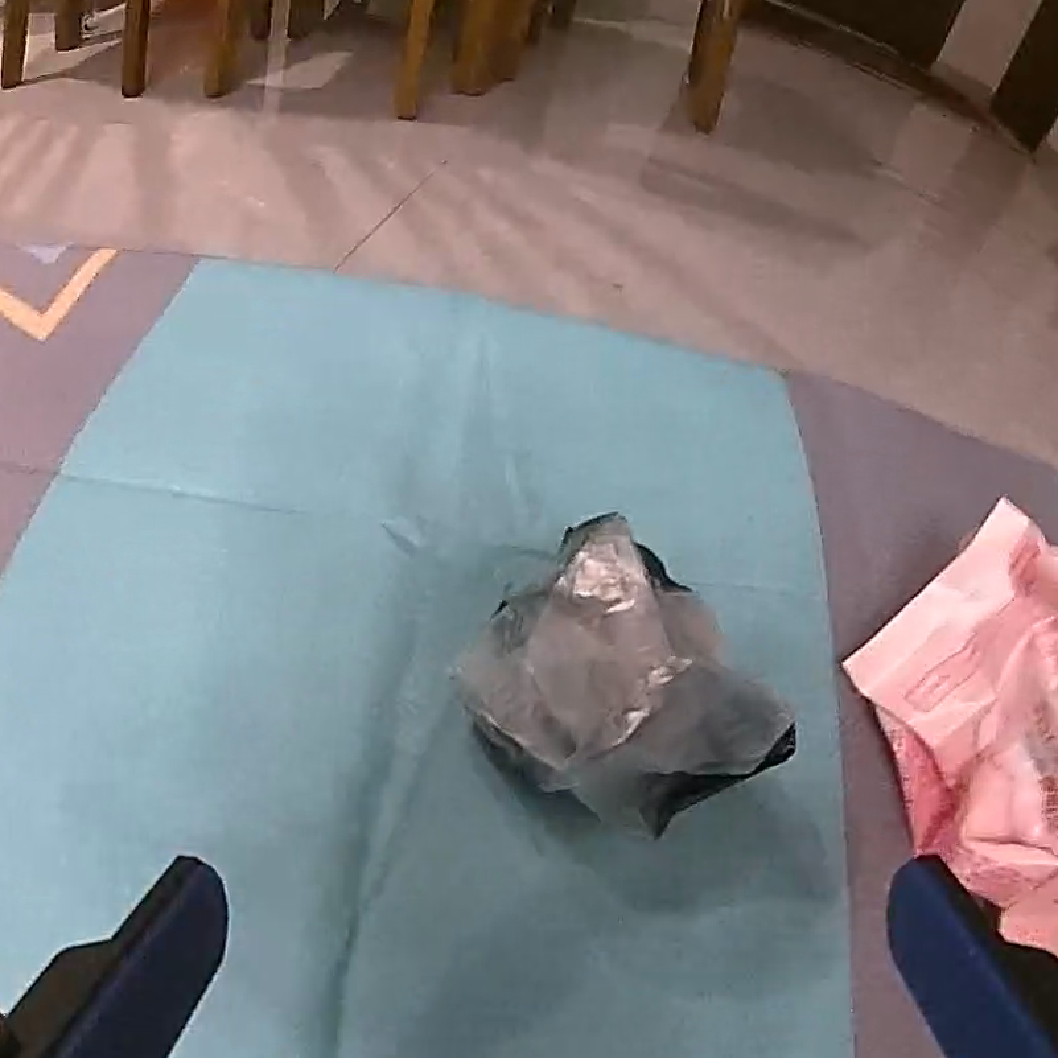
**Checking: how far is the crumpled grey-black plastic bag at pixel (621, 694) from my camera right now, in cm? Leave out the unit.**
17.1

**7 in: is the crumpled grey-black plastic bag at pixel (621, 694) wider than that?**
No

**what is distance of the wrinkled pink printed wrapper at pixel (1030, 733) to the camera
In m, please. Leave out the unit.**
0.193

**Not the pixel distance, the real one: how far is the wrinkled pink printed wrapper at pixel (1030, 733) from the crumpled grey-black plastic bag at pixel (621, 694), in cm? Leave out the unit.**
11.9

